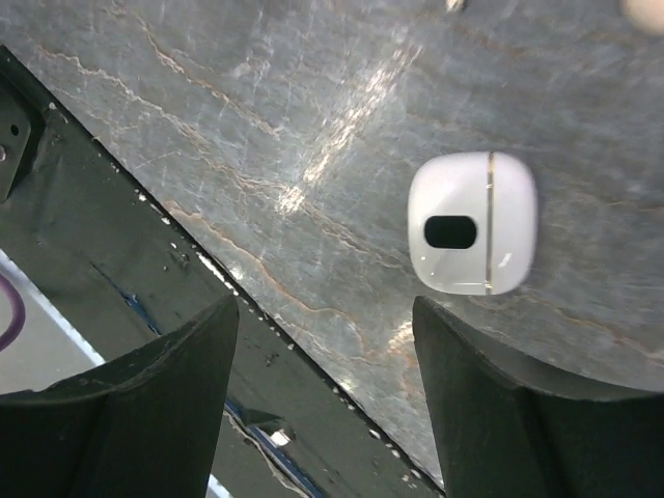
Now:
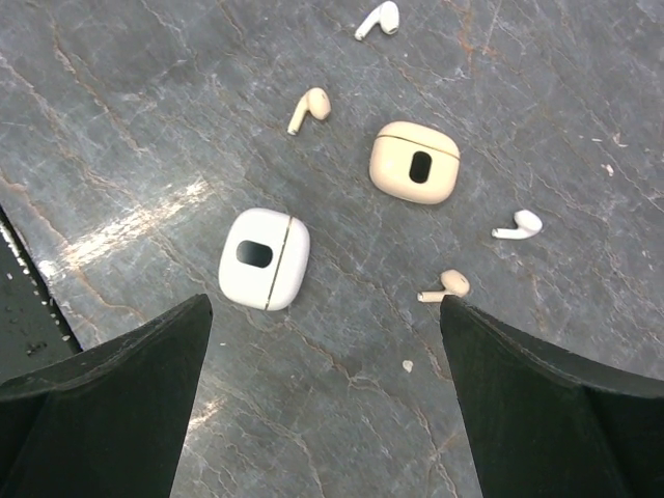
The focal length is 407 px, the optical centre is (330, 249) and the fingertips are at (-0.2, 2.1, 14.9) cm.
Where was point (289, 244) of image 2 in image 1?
[499, 198]
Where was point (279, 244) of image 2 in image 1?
[483, 205]
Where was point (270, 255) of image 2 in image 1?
[472, 228]
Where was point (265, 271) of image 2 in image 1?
[472, 251]
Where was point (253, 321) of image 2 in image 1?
[479, 300]
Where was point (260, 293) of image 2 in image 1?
[474, 280]
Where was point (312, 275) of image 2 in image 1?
[551, 221]
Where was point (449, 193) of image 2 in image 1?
out of view
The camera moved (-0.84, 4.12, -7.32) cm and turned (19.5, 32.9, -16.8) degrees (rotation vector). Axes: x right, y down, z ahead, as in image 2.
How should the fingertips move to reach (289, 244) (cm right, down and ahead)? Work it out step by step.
Match in image 1: (499, 198)
Lens distortion: small
With the camera's turn undone = (499, 198) rotated by (-19.5, -32.9, 16.8) degrees = (244, 354)
Parallax in y = 354 − 244 = 110 px
Pixels from centre = 354 − 249 = 105 px
Depth = (focal length × move down − pixels from centre × move ahead) / parallax = (407 × 4.12 − 105 × (-7.32)) / 110 = (1676.84 − (-768.6)) / 110 = 2445.44 / 110 = 22.2 cm
Right of the camera = (x − centre x) × depth / focal length = (289 − 330) × 22.2 / 407 = -2.2 cm
Down from the camera = (y − centre y) × depth / focal length = (244 − 249) × 22.2 / 407 = -0.3 cm
From the fingertips = (right, down, depth) − fingertips = (-2.2, -0.3, 22.2) − (-0.2, 2.1, 14.9) = (-2.0, -2.4, 7.3) cm
Would the fingertips close on that exact spot? no
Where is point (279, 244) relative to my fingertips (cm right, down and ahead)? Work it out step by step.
Match in image 1: (483, 205)
Lens distortion: small
With the camera's turn undone = (483, 205) rotated by (-19.5, -32.9, 16.8) degrees = (228, 357)
Parallax in y = 357 − 244 = 113 px
Pixels from centre = 357 − 249 = 108 px
Depth = (focal length × move down − pixels from centre × move ahead) / parallax = (407 × 4.12 − 108 × (-7.32)) / 113 = (1676.84 − (-790.56)) / 113 = 2467.4 / 113 = 21.8 cm
Right of the camera = (x − centre x) × depth / focal length = (279 − 330) × 21.8 / 407 = -2.7 cm
Down from the camera = (y − centre y) × depth / focal length = (244 − 249) × 21.8 / 407 = -0.3 cm
From the fingertips = (right, down, depth) − fingertips = (-2.7, -0.3, 21.8) − (-0.2, 2.1, 14.9) = (-2.5, -2.4, 6.9) cm
Would the fingertips close on that exact spot? no
